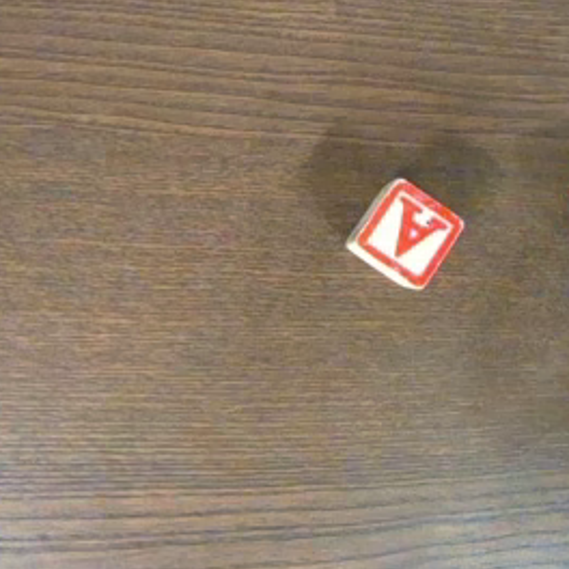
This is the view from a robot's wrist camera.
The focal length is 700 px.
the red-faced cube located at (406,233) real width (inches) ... 1.3
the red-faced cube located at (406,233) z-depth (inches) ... 9.8
